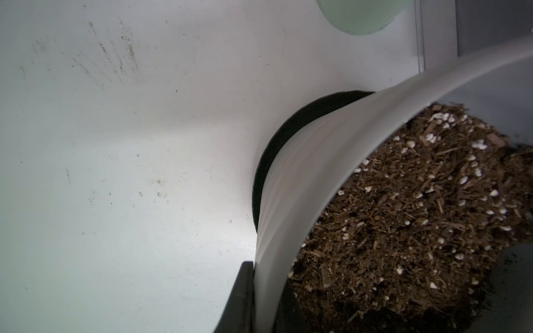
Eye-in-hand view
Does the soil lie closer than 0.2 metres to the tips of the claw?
yes
